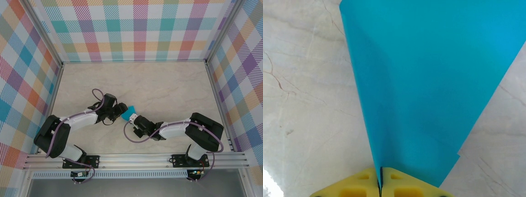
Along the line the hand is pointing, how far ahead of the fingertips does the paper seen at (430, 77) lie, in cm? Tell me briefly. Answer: 4.1 cm more.
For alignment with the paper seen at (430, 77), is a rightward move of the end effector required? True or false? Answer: True.
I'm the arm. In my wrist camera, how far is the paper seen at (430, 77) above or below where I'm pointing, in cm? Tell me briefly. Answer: Should be 4.1 cm up.
